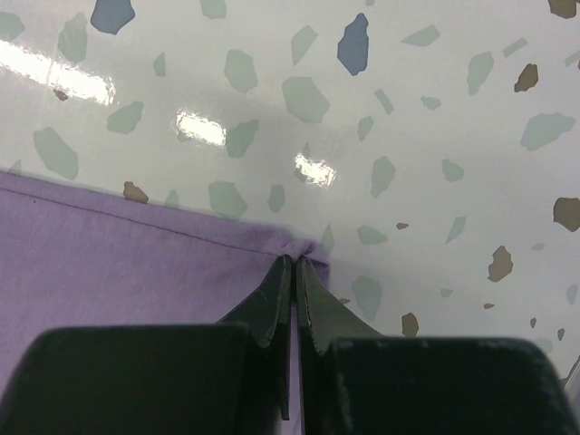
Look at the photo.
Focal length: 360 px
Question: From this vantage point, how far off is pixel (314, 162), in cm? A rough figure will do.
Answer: approximately 15 cm

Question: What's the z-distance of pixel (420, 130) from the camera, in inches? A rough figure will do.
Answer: approximately 6 in

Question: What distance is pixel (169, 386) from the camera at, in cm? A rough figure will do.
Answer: approximately 3 cm

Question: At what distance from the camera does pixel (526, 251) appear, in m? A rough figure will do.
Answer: approximately 0.16 m

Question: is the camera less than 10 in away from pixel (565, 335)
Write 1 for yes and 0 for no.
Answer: 1

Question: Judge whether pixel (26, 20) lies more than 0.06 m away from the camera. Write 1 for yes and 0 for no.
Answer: 1

